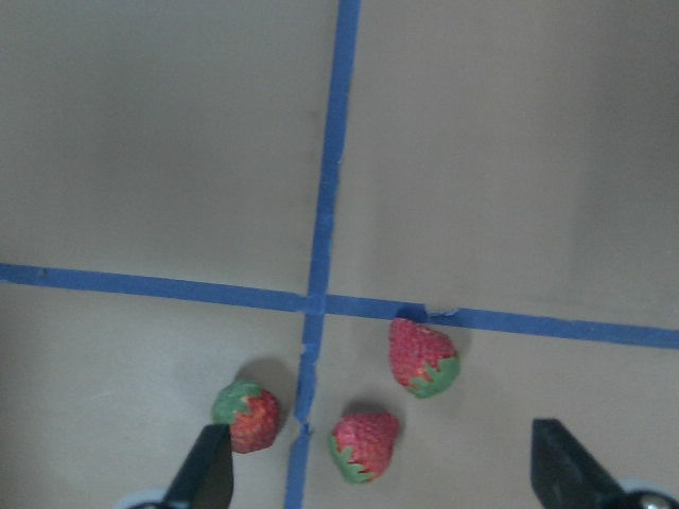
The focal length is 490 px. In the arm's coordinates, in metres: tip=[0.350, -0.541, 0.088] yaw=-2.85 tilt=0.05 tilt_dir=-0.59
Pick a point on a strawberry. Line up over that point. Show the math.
Strawberry: at (422, 355)
Going straight down, the gripper lands at: (372, 359)
Gap right in the image ≈ 0.022 m
Gap up in the image ≈ 0.010 m
Image right, in the arm's axes = (cos(yaw), sin(yaw)) = (cos(-2.85), sin(-2.85)) = (-0.958, -0.287)
Image up, in the arm's axes = (-sin(yaw), cos(yaw)) = (0.287, -0.958)
Move = gap right · image right + gap up · image up = 0.022 · (-0.958, -0.287) + 0.010 · (0.287, -0.958) = (-0.018, -0.016) m
New position = tip + move = (0.350, -0.541) + (-0.018, -0.016) = (0.332, -0.557) m
Length of the move = √((-0.018)² + (-0.016)²) = 0.024 m
Lined up already (within 0.02 m)? 0.024 ≥ 0.02, so no
